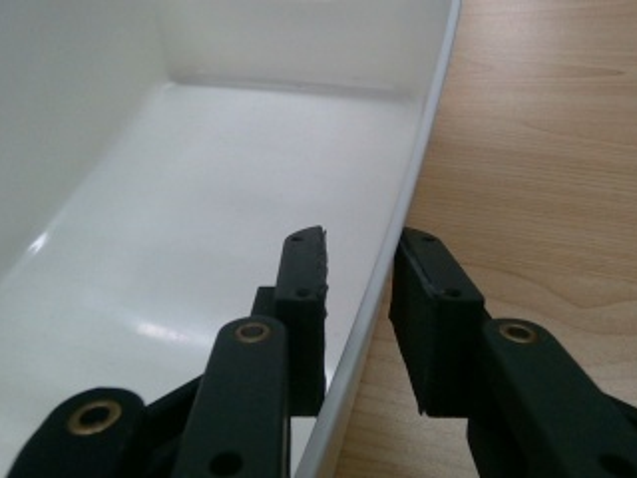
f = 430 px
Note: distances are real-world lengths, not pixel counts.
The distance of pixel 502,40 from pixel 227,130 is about 19.0cm.
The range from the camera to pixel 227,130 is 26.4cm.
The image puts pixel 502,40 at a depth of 28.4cm.
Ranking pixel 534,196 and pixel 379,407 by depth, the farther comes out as pixel 534,196.
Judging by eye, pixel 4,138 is 21.5cm from the camera.
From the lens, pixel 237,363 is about 6.4cm away.
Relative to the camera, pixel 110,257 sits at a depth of 21.9cm.
